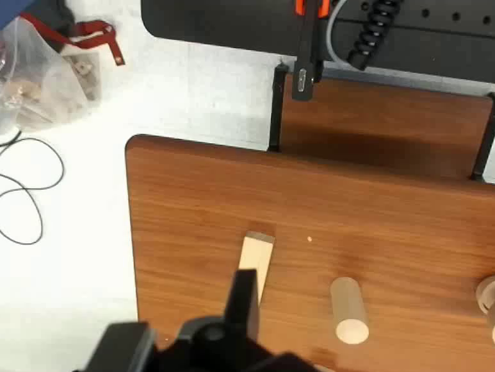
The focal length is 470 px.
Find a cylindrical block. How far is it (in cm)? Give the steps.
Pixel: (346, 290)
Edge pixels: (344, 277), (354, 344)
Size in pixels = √((354 - 344)² + (344 - 277)²) = 68 px
Real size ≈ 7.1 cm
Depth = focal length × real size / size in pixels = 470 × 7.1 / 68 = 49.1 cm
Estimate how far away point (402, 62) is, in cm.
41.2
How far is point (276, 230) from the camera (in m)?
0.478
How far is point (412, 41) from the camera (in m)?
0.402
